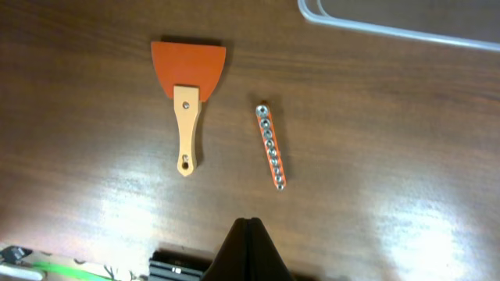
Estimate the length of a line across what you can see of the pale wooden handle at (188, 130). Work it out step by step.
Actual span: about 12.2 cm
Edge pixels: (186, 87), (191, 173)
Span in pixels = sqrt((191 - 186)^2 + (173 - 87)^2) = 86 px
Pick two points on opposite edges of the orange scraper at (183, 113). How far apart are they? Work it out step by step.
Actual span: about 17.6 cm
Edge pixels: (179, 171), (189, 44)
Span in pixels = sqrt((189 - 179)^2 + (171 - 44)^2) = 127 px
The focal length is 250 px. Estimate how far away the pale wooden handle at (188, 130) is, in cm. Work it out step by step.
Depth = focal length * actual span / span in pixels = 250 * 12.2 / 86 = 35.5 cm
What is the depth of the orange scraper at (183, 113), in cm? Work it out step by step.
Depth = focal length * actual span / span in pixels = 250 * 17.6 / 127 = 34.6 cm
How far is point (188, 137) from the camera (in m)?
0.35
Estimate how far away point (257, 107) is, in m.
0.32
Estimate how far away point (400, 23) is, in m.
0.29
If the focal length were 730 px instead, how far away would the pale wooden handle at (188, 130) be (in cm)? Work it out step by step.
Depth = focal length * actual span / span in pixels = 730 * 12.2 / 86 = 103.6 cm
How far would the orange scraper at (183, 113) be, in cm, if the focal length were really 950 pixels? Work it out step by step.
Depth = focal length * actual span / span in pixels = 950 * 17.6 / 127 = 131.7 cm
